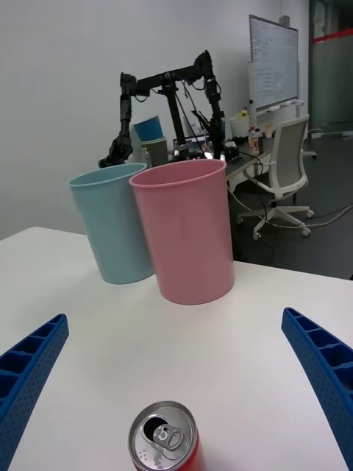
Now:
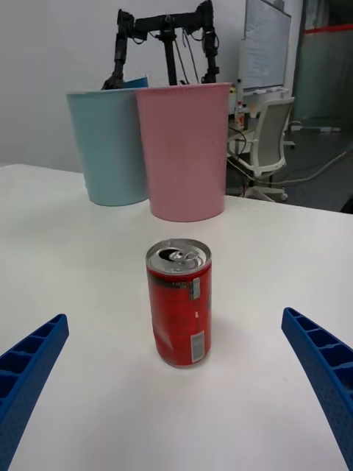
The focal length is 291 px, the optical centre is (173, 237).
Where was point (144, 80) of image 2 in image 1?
[156, 119]
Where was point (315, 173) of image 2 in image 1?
[341, 183]
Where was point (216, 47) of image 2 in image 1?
[219, 93]
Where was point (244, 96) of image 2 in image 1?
[257, 115]
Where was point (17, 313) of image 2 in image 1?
[20, 447]
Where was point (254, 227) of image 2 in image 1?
[266, 309]
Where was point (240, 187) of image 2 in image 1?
[263, 208]
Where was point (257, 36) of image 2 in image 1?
[265, 56]
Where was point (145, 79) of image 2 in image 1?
[156, 117]
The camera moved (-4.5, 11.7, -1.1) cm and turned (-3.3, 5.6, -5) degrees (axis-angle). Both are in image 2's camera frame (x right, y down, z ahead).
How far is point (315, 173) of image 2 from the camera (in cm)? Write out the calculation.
In image 1: (341, 183)
Lens distortion: small
Without the rotation = (341, 183) rotated by (3.3, -5.6, 5) degrees = (311, 182)
Shift in y = 182 - 173 = 9 px, too small to triangulate
Depth: about 357.7 cm
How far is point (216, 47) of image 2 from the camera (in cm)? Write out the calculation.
In image 1: (219, 93)
Lens distortion: too large to triangulate
Depth: about 103.1 cm
